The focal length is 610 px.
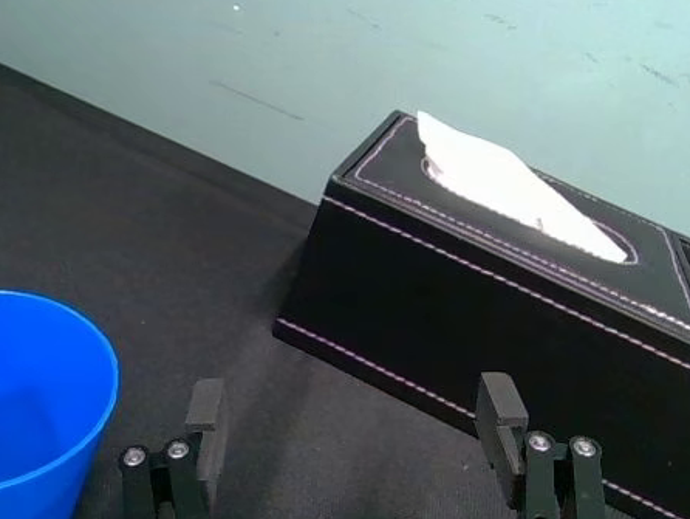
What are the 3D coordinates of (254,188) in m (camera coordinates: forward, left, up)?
(0.434, 0.065, 0.051)

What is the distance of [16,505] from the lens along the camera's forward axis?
131 mm

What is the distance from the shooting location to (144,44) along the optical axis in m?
0.71

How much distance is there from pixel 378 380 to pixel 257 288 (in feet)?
0.28

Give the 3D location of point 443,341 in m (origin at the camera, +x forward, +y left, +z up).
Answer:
(0.285, -0.045, -0.038)

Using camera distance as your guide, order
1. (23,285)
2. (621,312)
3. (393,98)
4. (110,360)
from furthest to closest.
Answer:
1. (393,98)
2. (23,285)
3. (621,312)
4. (110,360)

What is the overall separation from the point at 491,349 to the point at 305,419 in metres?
0.09

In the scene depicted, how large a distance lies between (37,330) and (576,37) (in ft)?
1.83

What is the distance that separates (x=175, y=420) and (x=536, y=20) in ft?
1.67

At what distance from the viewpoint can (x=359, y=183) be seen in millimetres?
267

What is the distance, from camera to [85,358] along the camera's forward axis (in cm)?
17.0

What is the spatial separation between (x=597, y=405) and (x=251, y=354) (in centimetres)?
16.1

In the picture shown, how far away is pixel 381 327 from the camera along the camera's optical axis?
0.29 meters

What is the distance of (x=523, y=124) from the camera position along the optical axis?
0.63m

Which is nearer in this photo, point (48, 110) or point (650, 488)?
point (650, 488)

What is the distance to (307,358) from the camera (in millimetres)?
312

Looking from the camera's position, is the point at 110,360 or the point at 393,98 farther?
the point at 393,98

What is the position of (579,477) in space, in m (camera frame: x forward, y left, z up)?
(0.152, -0.057, -0.053)

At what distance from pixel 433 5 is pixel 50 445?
544mm

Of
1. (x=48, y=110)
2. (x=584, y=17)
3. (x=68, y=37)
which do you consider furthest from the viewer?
(x=68, y=37)

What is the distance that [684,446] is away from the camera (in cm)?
27.1

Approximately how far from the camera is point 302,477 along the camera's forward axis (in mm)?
253

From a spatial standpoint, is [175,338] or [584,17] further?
[584,17]
